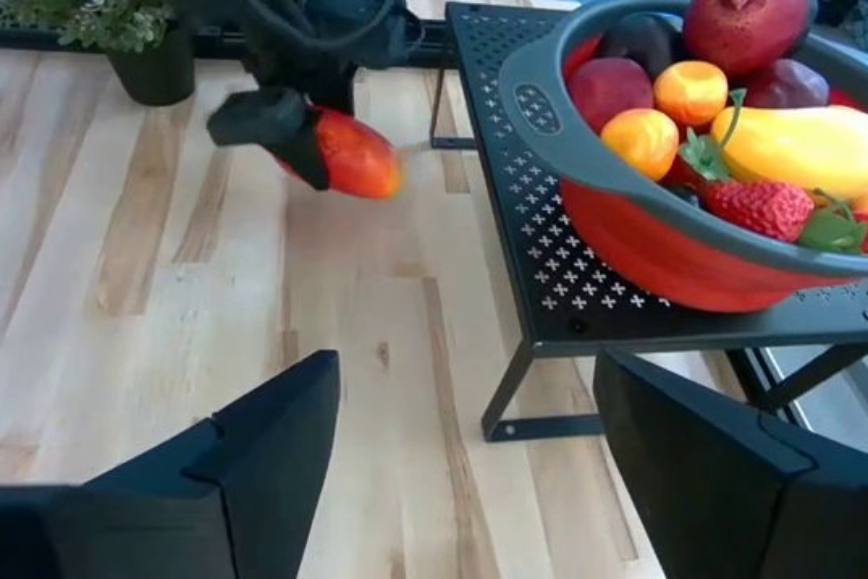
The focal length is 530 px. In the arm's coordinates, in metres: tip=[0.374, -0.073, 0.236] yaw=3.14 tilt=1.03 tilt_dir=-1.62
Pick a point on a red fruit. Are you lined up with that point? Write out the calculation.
Red fruit: pixel (766, 207)
Where the gripper would land if lowered vertically: below the picture
Offset right in the picture ≈ 0.116 m
Offset up in the picture ≈ 0.088 m
Picture right, in the arm's axes = (cos(yaw), sin(yaw)) = (cos(3.14), sin(3.14)) = (-1.000, 0.002)
Picture up, in the arm's axes = (-sin(yaw), cos(yaw)) = (-0.002, -1.000)
Move = offset right × picture right + offset up × picture up = 0.116 × (-1.000, 0.002) + 0.088 × (-0.002, -1.000) = (-0.116, -0.088) m
Target = tip + move = (0.374, -0.073) + (-0.116, -0.088) = (0.258, -0.161) m
Distance to move = √((-0.116)² + (-0.088)²) = 0.146 m
Lined up (within 0.02 m)? 0.146 ≥ 0.02, so no
